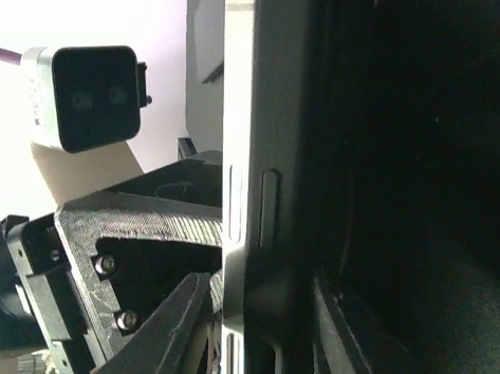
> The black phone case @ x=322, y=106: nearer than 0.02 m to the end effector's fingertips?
No.
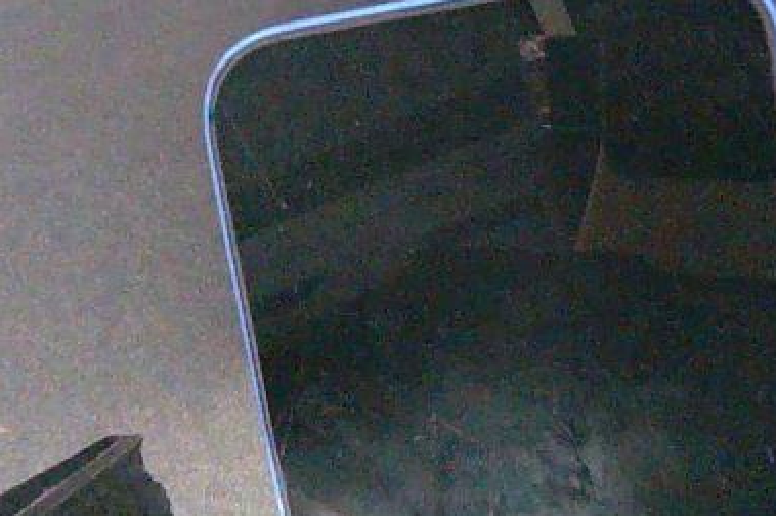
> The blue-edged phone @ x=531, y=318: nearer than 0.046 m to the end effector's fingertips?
Yes.
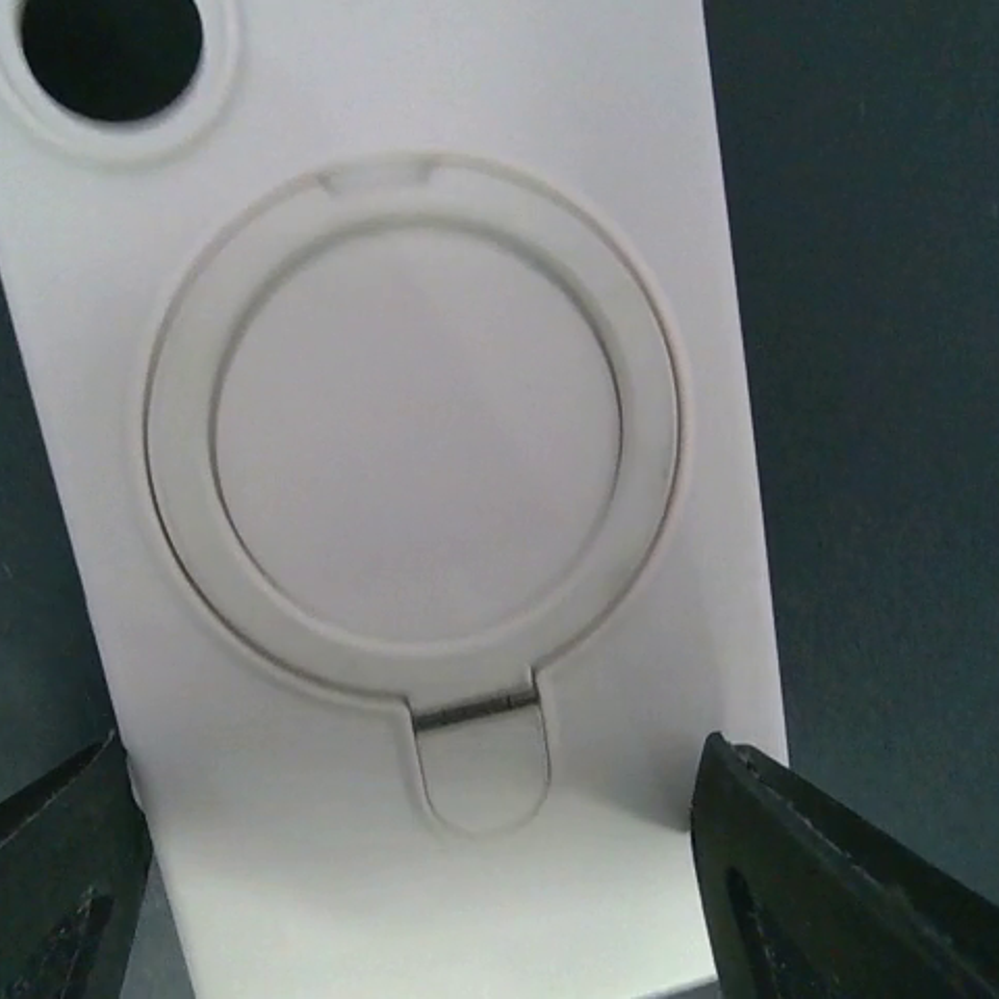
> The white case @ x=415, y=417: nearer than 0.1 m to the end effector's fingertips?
Yes.
